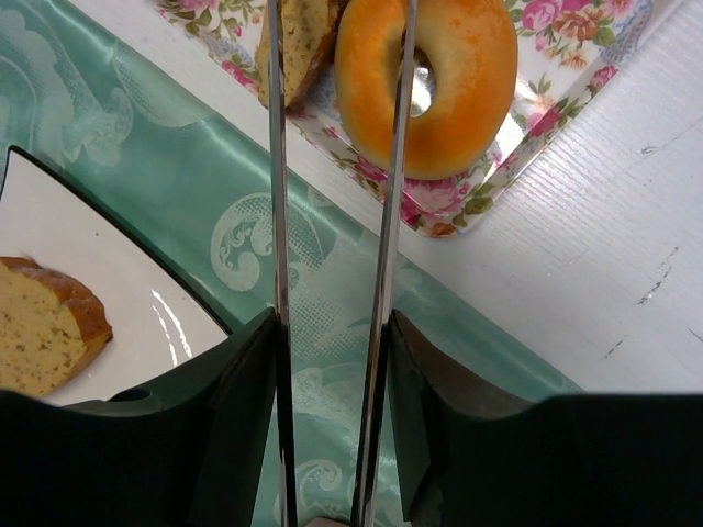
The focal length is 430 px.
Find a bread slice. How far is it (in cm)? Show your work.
Location: (55, 328)
Opposite edges: (56, 271), (56, 388)
Apparent span = 388 − 271 = 117 px
True span ≈ 8.0 cm
Distance = focal length × true span / apparent span = 430 × 8.0 / 117 = 29.4 cm
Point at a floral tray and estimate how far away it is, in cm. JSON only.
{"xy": [577, 43], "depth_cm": 20.0}
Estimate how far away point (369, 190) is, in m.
0.227
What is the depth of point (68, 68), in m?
0.272
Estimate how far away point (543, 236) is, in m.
0.222
